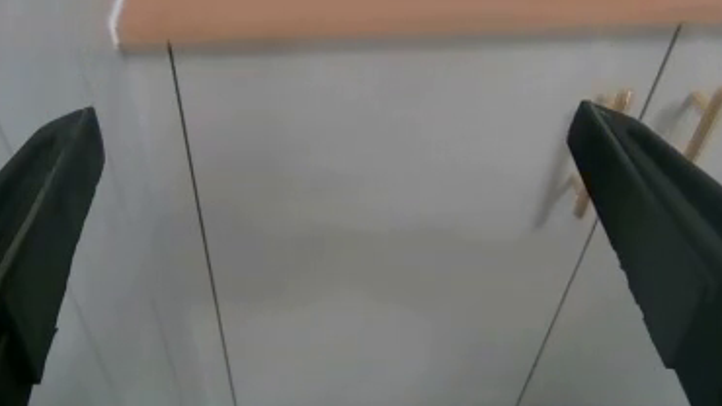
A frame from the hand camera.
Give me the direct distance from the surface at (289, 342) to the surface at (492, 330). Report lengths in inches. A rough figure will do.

10 in

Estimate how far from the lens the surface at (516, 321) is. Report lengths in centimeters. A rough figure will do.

83 cm

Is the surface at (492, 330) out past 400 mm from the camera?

Yes

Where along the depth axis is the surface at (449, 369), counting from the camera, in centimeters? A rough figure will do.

92 cm

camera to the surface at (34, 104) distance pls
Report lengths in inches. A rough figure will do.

13 in

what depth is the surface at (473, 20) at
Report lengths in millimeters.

467 mm

